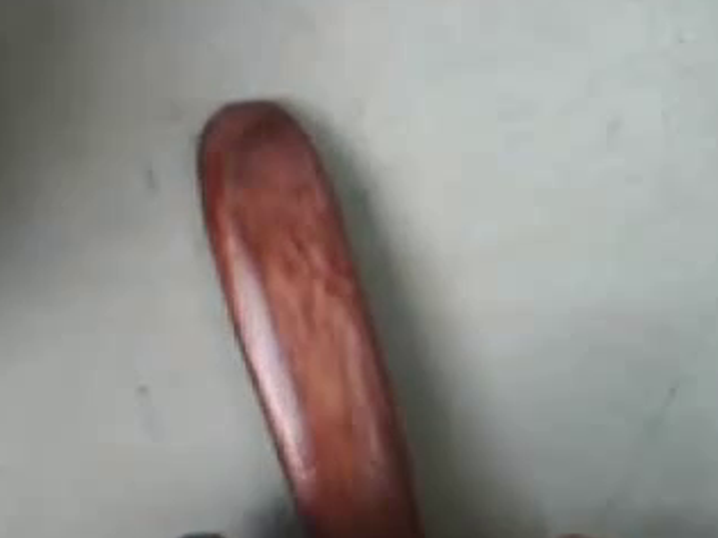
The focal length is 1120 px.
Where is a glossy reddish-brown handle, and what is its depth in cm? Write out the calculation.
Location: (276, 228)
Edge pixels: (308, 524), (412, 495)
Apparent span = √((412 - 308)² + (524 - 495)²) = 108 px
Real span ≈ 1.1 cm
Depth = focal length × real span / apparent span = 1120 × 1.1 / 108 = 11.4 cm
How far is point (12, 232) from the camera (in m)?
0.12
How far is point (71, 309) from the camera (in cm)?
12.2
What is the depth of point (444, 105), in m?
0.12
